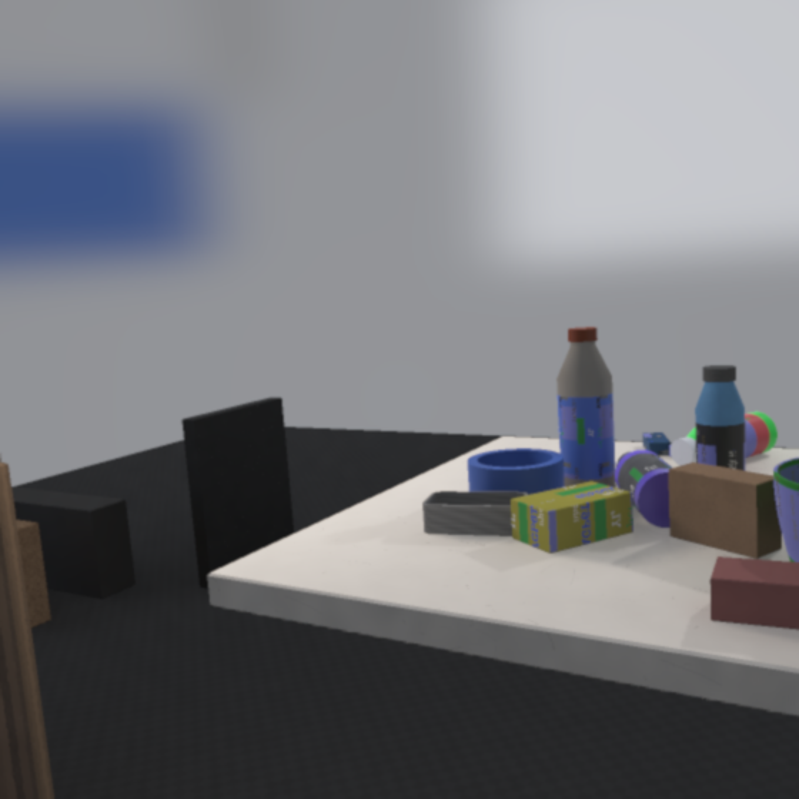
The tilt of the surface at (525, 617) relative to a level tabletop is 1°.
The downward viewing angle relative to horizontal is 8°.
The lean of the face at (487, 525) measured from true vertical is 0°.
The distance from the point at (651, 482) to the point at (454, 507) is 18 centimeters.
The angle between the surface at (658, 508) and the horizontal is 90°.
